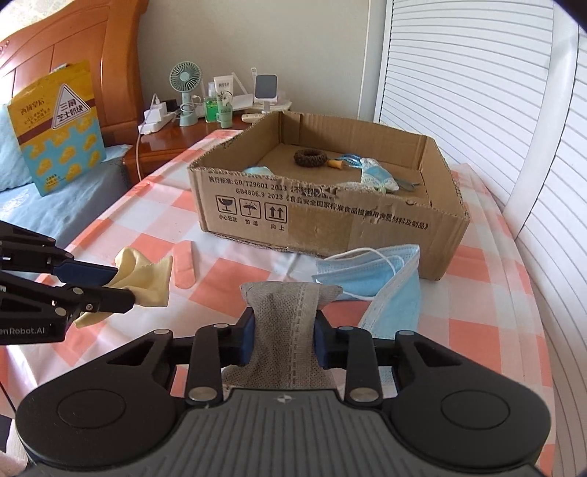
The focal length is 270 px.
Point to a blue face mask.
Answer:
(381,278)

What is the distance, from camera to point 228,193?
23.8 centimetres

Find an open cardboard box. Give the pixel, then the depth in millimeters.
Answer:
[330, 228], 230 millimeters

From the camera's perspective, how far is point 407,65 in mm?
638

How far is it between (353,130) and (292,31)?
26.81 inches

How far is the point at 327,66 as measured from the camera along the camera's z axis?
83.1cm

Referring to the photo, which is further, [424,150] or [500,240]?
[424,150]

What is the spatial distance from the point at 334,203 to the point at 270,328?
4.83 inches

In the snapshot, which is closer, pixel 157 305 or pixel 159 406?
pixel 159 406

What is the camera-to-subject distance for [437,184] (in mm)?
291

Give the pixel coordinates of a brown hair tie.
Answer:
(310, 158)

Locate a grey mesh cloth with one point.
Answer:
(289, 315)

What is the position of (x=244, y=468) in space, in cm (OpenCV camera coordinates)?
(-0.7, 3.8, 3.6)

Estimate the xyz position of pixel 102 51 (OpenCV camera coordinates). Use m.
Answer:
(-0.584, -0.643, 0.547)

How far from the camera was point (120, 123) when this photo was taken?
701mm

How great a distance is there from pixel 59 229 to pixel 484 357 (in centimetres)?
71.1

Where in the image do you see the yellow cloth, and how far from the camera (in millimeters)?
(146, 282), 183 millimeters

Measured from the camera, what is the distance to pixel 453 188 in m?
0.230

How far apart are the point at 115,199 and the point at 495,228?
0.815m

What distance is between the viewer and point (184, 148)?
618 mm

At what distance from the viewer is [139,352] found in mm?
75

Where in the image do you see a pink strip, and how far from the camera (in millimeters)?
[185, 262], 255 millimeters

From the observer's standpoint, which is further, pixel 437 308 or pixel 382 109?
pixel 382 109
